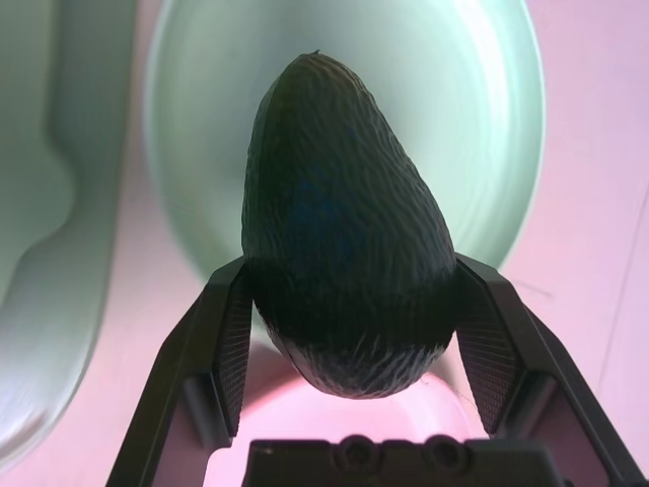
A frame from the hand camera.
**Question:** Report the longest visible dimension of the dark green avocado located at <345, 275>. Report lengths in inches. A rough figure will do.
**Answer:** 3 inches

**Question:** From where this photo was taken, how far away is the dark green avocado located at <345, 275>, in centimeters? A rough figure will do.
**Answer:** 9 centimeters

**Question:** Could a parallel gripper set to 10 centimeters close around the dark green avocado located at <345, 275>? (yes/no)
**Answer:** Yes

